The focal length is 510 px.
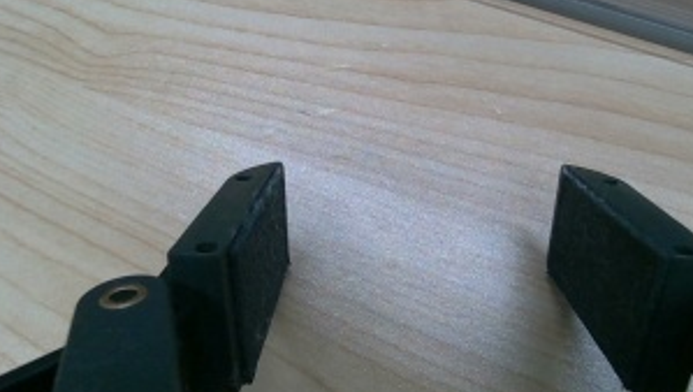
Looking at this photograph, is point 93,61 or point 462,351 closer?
point 462,351

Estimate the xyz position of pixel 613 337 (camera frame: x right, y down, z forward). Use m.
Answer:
(0.037, 0.020, 0.068)

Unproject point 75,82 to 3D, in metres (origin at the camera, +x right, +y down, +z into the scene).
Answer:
(-0.070, -0.030, 0.135)

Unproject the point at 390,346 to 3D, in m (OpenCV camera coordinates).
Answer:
(0.009, 0.029, 0.099)

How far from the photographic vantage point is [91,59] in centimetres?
13.8

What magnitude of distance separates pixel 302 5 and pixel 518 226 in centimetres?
8.7

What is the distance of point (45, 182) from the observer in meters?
0.121

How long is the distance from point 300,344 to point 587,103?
9.1 centimetres

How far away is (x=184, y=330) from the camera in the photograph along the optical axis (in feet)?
0.224

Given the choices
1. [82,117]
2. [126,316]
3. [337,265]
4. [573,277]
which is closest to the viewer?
[126,316]

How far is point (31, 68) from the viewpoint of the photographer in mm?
138

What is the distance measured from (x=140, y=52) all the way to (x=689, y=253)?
0.440 ft

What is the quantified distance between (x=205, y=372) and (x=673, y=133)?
117mm

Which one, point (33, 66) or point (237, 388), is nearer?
point (237, 388)

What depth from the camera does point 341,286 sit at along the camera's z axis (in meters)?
0.105

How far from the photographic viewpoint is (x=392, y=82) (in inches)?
5.11

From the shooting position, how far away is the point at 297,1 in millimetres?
146

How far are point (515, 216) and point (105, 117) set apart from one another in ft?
0.335

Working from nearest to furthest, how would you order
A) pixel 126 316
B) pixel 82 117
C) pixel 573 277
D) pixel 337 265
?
pixel 126 316 → pixel 573 277 → pixel 337 265 → pixel 82 117

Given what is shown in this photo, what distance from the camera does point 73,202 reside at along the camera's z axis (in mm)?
118

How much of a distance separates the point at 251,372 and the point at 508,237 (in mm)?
63

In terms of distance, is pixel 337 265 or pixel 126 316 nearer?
pixel 126 316

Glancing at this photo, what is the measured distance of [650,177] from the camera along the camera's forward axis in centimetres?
11.3
